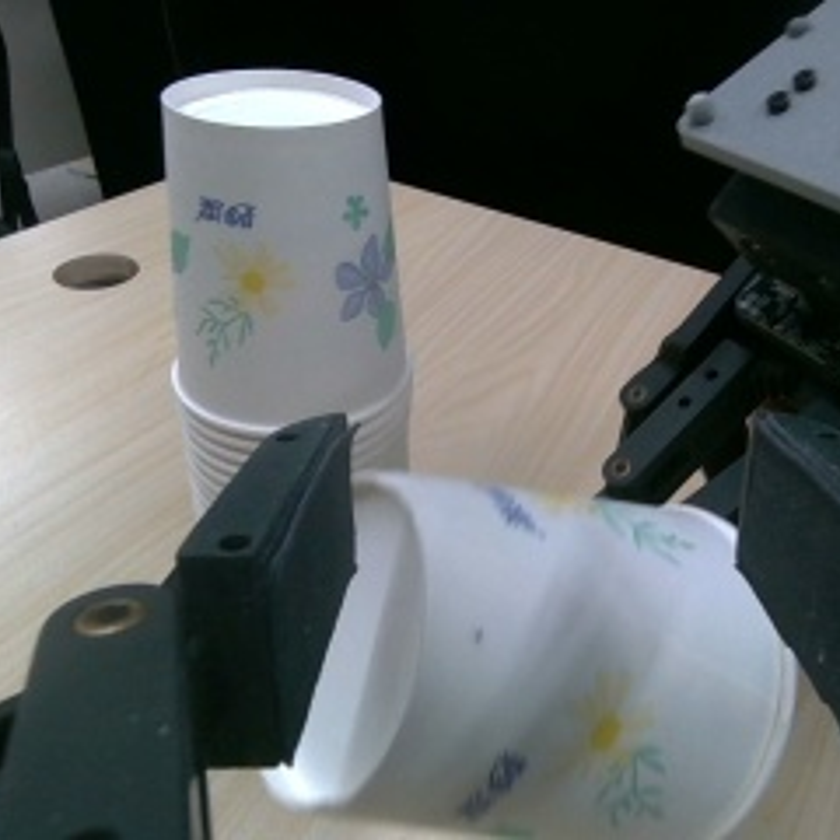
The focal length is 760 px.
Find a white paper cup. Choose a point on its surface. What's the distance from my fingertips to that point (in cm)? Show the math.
Where the fingertips would meet: at (541, 470), depth ~ 11.4 cm
White paper cup: at (292, 355), depth ~ 20.0 cm
Forward = object depth - fingertip depth = 20.0 - 11.4 = 8.6 cm
Right of the fingertips ~ -5.8 cm
Down from the fingertips ~ -2.5 cm
Total distance = sqrt(forward**2 + right**2 + down**2) = sqrt(8.6**2 + (-5.8)**2 + (-2.5)**2) = 10.7 cm
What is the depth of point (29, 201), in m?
1.062
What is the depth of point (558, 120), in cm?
95.2
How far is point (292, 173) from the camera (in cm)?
17.8
